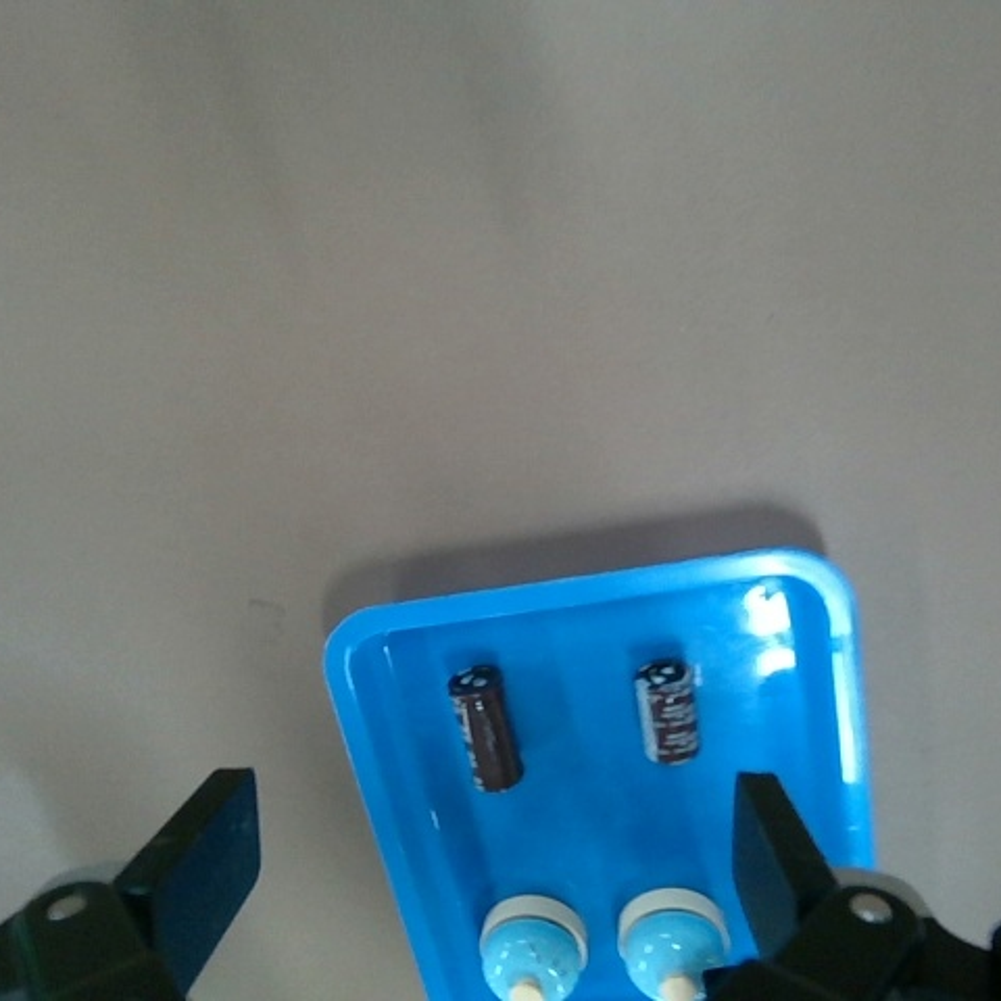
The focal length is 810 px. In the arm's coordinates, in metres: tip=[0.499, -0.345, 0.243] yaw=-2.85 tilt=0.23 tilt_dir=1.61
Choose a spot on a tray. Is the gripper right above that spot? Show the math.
Tray: at (363, 691)
Spot straight below the gripper: (554, 480)
Gap right in the picture ≈ -0.100 m
Gap up in the picture ≈ -0.108 m
Picture right, in the arm's axes = (cos(yaw), sin(yaw)) = (cos(-2.85), sin(-2.85)) = (-0.958, -0.287)
Picture up, in the arm's axes = (-sin(yaw), cos(yaw)) = (0.287, -0.958)
Move = gap right × picture right + gap up × picture up = -0.100 × (-0.958, -0.287) + (-0.108) × (0.287, -0.958) = (0.065, 0.132) m
Target = tip + move = (0.499, -0.345) + (0.065, 0.132) = (0.564, -0.213) m
Distance to move = √(0.065² + 0.132²) = 0.147 m
Lined up (within 0.02 m)? 0.147 ≥ 0.02, so no
